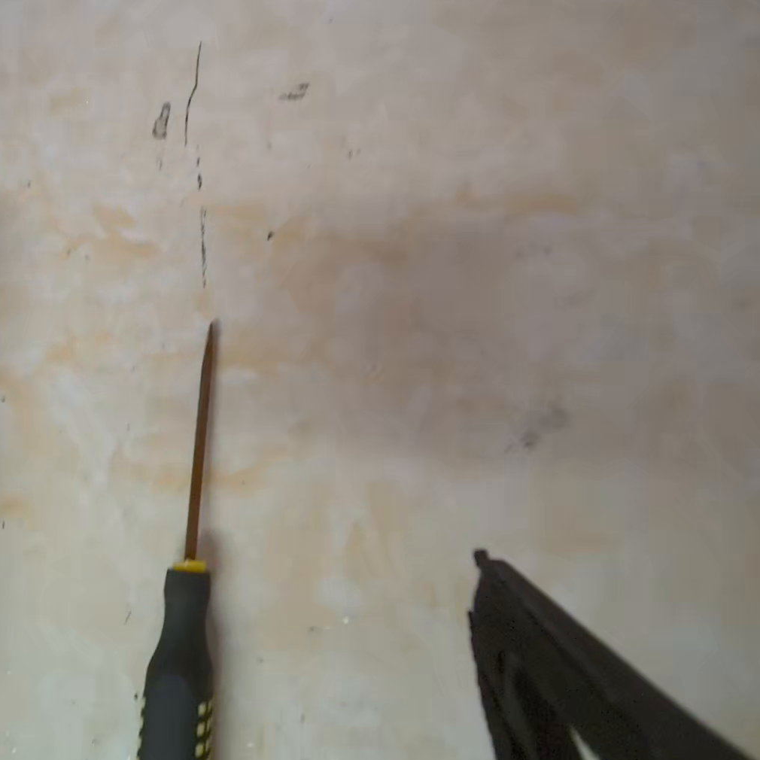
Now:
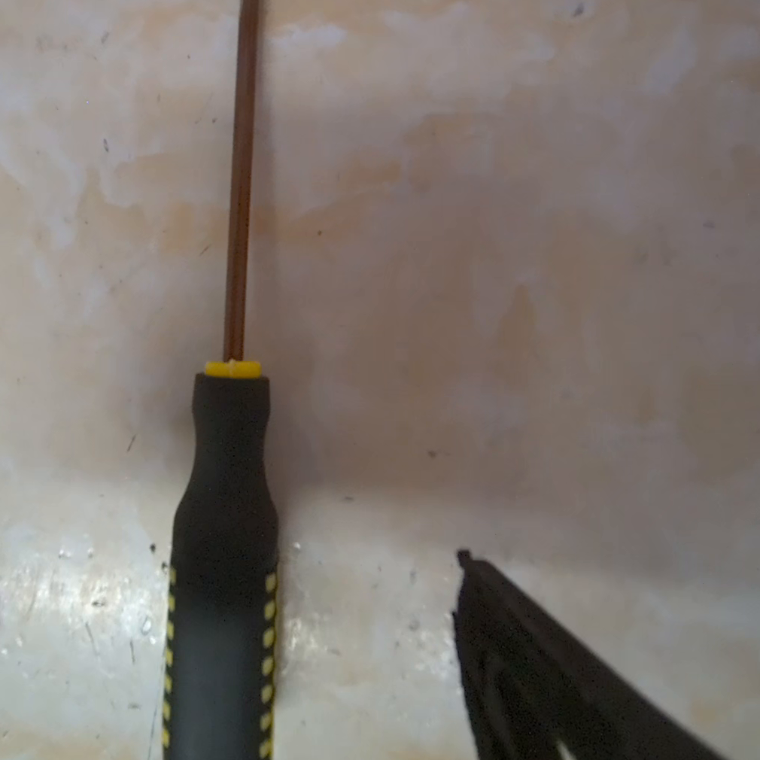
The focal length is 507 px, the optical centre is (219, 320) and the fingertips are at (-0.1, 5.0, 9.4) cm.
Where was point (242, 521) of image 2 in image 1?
[186, 639]
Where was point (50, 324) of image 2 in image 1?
[85, 535]
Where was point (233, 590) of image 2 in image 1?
[176, 673]
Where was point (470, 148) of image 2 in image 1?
[323, 439]
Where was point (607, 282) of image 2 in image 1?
[403, 518]
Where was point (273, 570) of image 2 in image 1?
[205, 701]
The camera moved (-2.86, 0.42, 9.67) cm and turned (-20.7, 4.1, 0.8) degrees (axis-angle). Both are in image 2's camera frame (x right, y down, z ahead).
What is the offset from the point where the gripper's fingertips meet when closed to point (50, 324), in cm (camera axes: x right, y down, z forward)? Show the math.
Match in image 1: (85, 535)
Lens distortion: small, but non-square pixels can throw off triangulation
Depth ≈ 13.4 cm
Right of the camera = (x - centre x) * depth / focal length = (50 - 219) * 13.4 / 507 = -4.5 cm
Down from the camera = (y - centre y) * depth / focal length = (324 - 320) * 13.4 / 507 = 0.1 cm
From the fingertips = (right, down, depth) - fingertips = (-4.5, 0.1, 13.4) - (-0.1, 5.0, 9.4) = (-4.4, -4.9, 4.0) cm
Between the fingers? no
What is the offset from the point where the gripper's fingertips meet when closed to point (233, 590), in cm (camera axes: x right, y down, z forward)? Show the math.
Match in image 1: (176, 673)
Lens distortion: small, but non-square pixels can throw off triangulation
Depth ≈ 10.1 cm
Right of the camera ≈ 0.3 cm
Down from the camera ≈ 5.1 cm
From the fingertips = (right, down, depth) - fingertips = (0.3, 5.1, 10.1) - (-0.1, 5.0, 9.4) = (0.4, 0.1, 0.7) cm
Between the fingers? maybe
